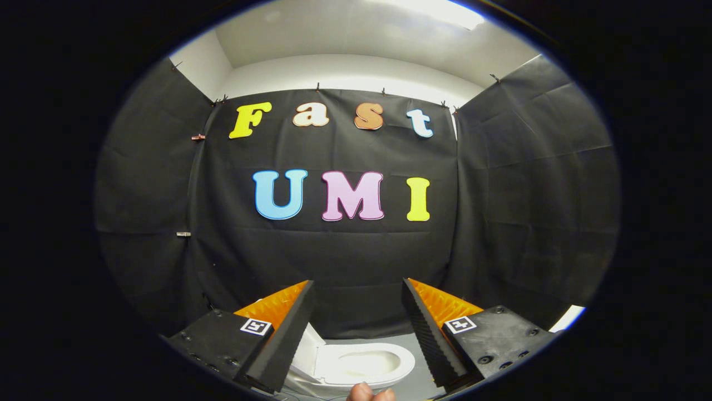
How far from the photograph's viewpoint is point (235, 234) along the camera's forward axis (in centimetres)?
89.5

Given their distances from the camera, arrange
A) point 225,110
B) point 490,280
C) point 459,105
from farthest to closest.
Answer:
point 459,105 → point 225,110 → point 490,280

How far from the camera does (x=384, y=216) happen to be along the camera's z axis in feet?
3.56

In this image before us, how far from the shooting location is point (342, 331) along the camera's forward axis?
1014 mm

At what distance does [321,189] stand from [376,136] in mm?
551

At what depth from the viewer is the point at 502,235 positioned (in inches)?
30.88

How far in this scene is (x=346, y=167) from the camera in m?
1.08

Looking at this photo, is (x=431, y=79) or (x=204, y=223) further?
(x=431, y=79)

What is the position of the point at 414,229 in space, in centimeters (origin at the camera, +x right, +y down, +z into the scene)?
(34.4, 15.9, 111.8)

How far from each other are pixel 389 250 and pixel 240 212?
936mm

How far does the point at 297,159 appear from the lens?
40.47 inches

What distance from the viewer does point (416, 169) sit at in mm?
1168

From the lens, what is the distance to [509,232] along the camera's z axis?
2.402 ft

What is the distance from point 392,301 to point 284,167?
3.932 feet

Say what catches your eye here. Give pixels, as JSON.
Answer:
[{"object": "toilet", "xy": [356, 365]}]

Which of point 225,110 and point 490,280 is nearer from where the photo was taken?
point 490,280

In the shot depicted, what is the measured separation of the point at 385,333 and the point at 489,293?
83.8 centimetres

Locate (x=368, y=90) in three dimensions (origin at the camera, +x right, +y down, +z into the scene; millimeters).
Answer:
(64, -1092, 1190)
